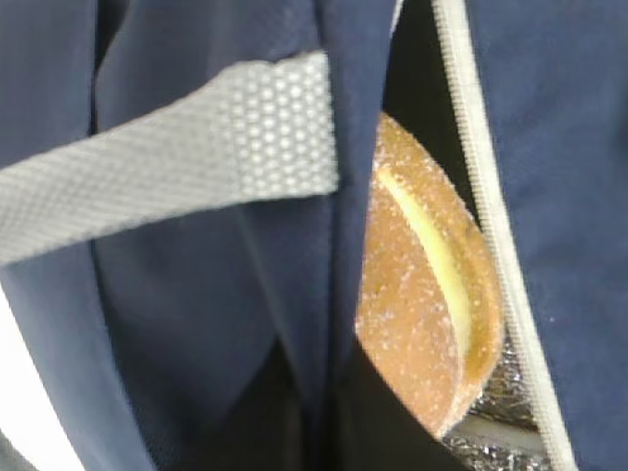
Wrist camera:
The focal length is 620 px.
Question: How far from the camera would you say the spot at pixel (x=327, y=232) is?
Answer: about 9.5 centimetres

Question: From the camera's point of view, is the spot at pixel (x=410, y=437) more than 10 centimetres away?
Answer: no

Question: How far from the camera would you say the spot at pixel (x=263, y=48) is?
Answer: about 9.1 centimetres

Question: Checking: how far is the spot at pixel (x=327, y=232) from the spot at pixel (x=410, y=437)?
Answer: about 3.2 centimetres

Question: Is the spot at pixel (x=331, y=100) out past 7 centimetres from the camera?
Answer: yes

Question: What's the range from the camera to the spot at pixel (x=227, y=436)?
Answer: about 7.9 centimetres

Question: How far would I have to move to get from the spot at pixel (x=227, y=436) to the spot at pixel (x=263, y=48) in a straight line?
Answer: about 5.4 centimetres

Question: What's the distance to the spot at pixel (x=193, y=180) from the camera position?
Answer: about 9.5 centimetres

